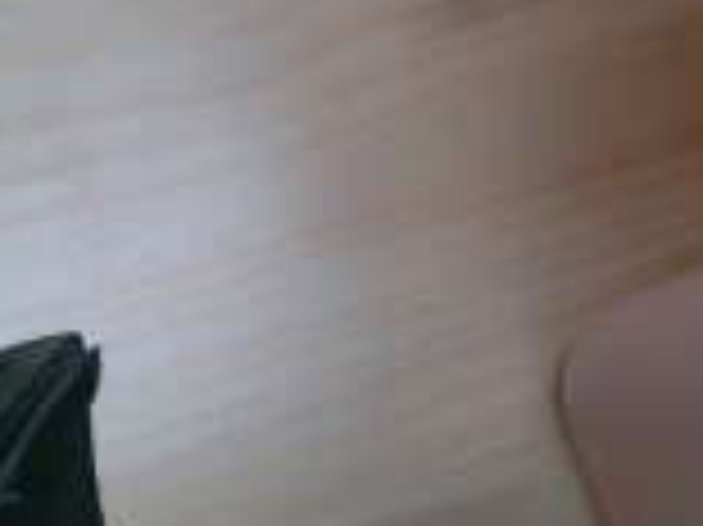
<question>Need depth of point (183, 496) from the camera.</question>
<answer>Roughly 0.199 m.</answer>
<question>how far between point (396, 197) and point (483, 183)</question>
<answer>Roughly 0.022 m.</answer>
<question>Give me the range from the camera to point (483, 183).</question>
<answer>Roughly 0.231 m.</answer>
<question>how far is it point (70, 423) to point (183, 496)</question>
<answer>Roughly 0.116 m.</answer>
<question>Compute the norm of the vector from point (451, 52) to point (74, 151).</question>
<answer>Roughly 0.090 m.</answer>
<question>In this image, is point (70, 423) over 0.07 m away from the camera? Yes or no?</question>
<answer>Yes.</answer>
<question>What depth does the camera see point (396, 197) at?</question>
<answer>Roughly 0.224 m.</answer>
